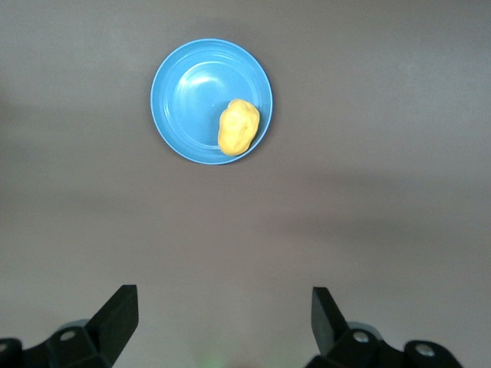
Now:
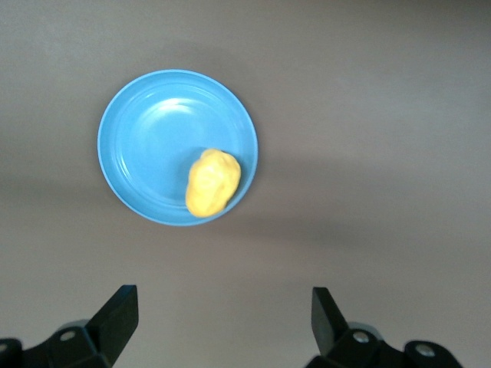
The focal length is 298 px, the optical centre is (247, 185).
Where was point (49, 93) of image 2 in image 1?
[114, 67]
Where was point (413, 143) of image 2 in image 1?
[408, 87]
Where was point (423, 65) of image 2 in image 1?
[412, 18]
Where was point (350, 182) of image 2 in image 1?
[354, 125]
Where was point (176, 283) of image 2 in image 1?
[213, 217]
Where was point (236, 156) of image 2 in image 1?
[256, 107]
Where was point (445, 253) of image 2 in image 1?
[447, 187]
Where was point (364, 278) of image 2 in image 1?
[373, 211]
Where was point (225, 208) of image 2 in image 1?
[249, 148]
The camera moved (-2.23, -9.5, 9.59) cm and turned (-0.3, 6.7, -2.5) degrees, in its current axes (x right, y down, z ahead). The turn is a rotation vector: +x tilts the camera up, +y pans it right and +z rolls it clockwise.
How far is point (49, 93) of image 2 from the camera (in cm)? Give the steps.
In image 1: (114, 67)
Lens distortion: small
Without the rotation = (114, 67) rotated by (0.3, -6.7, 2.5) degrees = (75, 51)
Disparity in y = 51 − 93 = -42 px
Pixels from centre = 51 − 185 = -134 px
Depth = (focal length × move down − pixels from centre × move ahead) ÷ disparity = (298 × (-9.5) − (-134) × 9.59) ÷ (-42) = (-2831 − (-1285.06)) ÷ (-42) = -1545.94 ÷ (-42) = 36.8 cm
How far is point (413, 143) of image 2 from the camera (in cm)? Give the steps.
In image 1: (408, 87)
Lens distortion: small
Without the rotation = (408, 87) rotated by (0.3, -6.7, 2.5) degrees = (370, 97)
Disparity in y = 97 − 143 = -46 px
Pixels from centre = 97 − 185 = -88 px
Depth = (focal length × move down − pixels from centre × move ahead) ÷ disparity = (298 × (-9.5) − (-88) × 9.59) ÷ (-46) = (-2831 − (-843.92)) ÷ (-46) = -1987.08 ÷ (-46) = 43.2 cm
